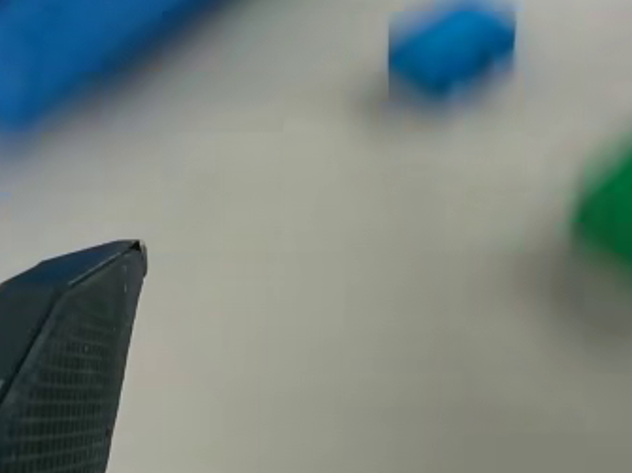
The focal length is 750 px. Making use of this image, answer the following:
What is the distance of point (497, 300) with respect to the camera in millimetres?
157

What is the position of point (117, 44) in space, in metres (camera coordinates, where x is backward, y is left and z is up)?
(-0.213, 0.056, 0.055)

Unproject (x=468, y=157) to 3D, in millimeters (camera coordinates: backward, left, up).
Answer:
(-187, -39, 20)

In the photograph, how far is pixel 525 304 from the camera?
0.154 meters

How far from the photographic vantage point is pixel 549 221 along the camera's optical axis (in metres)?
0.168

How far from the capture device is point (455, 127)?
194mm

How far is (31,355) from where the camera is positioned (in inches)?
2.67

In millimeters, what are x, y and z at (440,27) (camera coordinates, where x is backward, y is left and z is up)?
(-204, -35, 58)

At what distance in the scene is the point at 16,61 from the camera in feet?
0.651

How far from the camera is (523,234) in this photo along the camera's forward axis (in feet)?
0.548

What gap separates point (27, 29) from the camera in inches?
7.78

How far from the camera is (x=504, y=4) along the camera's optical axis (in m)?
0.224

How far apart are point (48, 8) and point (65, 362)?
152mm
